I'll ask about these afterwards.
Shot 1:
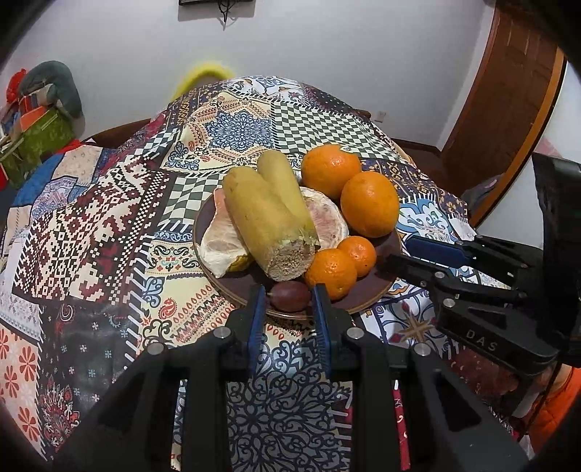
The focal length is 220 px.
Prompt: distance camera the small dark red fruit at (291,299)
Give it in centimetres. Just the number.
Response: 13.4

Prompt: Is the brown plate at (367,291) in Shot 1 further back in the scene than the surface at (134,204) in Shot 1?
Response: No.

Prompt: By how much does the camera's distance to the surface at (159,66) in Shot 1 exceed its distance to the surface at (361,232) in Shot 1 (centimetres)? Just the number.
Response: 61.8

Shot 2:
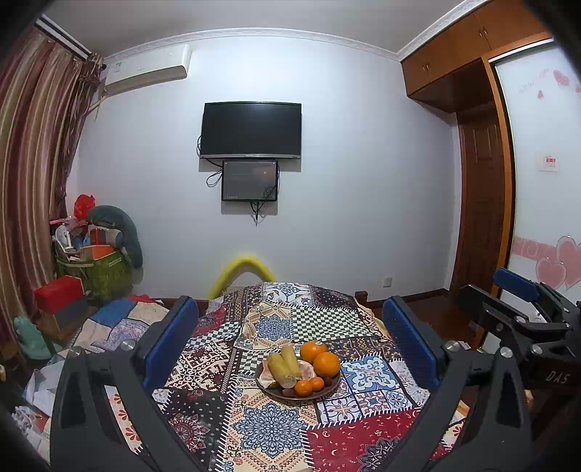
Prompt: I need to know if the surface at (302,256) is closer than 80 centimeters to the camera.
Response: No.

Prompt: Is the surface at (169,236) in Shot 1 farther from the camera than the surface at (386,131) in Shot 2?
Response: No.

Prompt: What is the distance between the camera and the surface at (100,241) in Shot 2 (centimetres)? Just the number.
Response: 118.6

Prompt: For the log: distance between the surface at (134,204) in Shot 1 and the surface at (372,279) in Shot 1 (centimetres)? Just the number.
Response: 23.9

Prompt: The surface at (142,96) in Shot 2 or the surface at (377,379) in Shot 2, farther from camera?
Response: surface at (142,96) in Shot 2

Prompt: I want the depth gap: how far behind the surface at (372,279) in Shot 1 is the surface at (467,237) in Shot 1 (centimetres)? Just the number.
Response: 10.0

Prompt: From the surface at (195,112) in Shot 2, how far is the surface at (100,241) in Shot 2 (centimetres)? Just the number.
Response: 120.5

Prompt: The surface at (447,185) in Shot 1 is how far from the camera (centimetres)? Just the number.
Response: 155.4

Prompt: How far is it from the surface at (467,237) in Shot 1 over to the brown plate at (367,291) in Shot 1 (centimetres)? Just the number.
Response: 25.0

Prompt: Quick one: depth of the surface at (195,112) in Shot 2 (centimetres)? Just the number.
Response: 141.7

